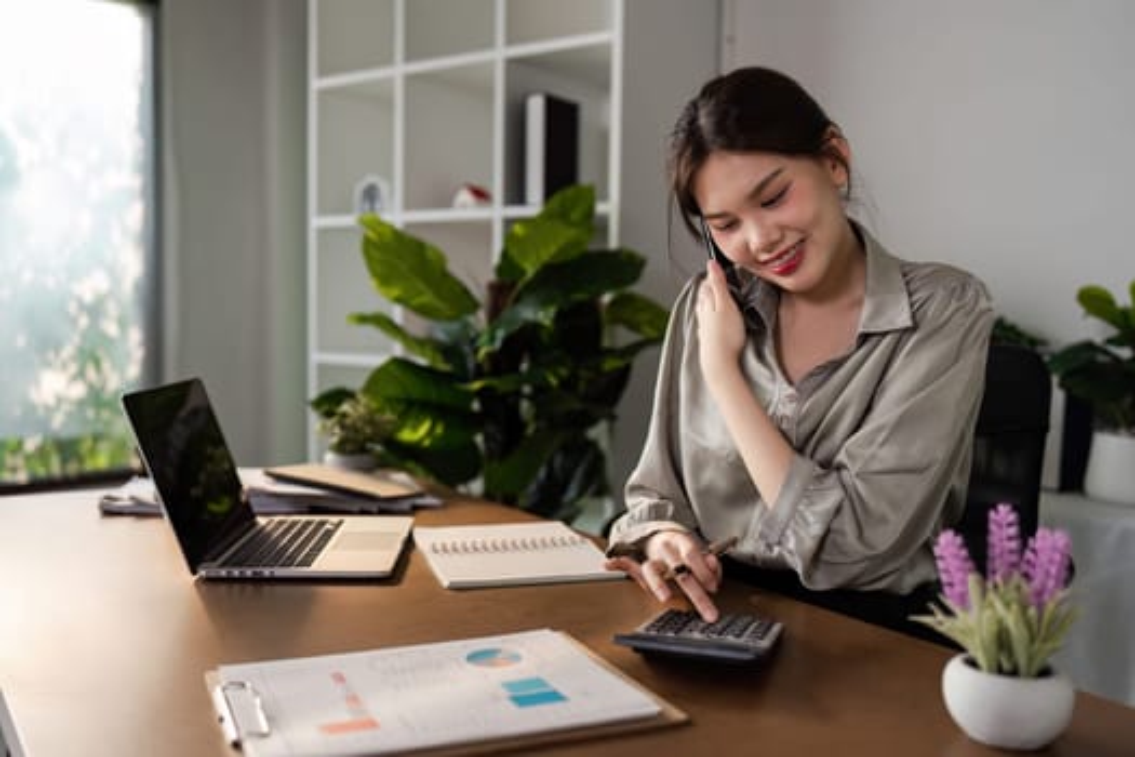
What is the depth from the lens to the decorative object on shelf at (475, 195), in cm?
314.6
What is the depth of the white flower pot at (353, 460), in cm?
206.1
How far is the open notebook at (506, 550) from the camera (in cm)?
143.6
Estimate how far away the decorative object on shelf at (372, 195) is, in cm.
347.3
